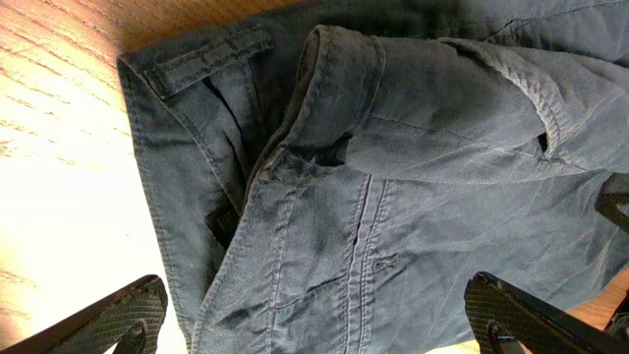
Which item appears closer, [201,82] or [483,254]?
[201,82]

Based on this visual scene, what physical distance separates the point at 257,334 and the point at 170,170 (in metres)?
0.094

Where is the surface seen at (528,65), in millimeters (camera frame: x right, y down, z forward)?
(103, -55, 155)

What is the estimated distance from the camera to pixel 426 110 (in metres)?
0.138

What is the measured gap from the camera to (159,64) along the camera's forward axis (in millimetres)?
122

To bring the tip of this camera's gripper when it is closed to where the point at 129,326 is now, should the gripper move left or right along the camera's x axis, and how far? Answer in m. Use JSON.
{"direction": "left", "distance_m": 0.046}

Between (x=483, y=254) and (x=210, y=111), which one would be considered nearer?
(x=210, y=111)

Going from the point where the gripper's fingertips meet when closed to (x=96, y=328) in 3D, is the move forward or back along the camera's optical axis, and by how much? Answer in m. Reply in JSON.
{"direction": "back", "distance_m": 0.028}

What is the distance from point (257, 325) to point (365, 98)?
0.123m

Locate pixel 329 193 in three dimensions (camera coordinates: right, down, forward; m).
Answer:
(0.006, 0.008, 0.156)

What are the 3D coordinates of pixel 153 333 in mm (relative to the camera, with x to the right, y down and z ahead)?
(-46, 44, 90)

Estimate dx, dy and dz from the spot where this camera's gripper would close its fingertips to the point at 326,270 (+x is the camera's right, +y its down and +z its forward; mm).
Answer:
(6, 17, 77)

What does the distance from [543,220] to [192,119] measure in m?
0.262

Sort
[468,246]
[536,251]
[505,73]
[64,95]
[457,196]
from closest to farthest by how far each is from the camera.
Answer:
[64,95] < [505,73] < [457,196] < [468,246] < [536,251]

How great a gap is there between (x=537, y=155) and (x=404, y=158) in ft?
0.322

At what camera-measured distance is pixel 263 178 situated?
0.127 meters

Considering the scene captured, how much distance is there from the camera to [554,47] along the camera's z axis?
0.195 meters

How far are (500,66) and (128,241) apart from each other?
194 millimetres

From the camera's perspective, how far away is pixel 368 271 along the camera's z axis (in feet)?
0.614

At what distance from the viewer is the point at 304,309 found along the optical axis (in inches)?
6.82

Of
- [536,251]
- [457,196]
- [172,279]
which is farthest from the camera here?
[536,251]

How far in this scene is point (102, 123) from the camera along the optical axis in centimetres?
12.9

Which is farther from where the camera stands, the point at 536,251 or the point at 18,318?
the point at 536,251

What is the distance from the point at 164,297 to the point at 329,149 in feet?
0.260

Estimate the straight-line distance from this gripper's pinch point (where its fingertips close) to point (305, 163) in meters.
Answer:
0.053

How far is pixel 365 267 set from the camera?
0.609ft

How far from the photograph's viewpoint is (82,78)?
4.74 inches
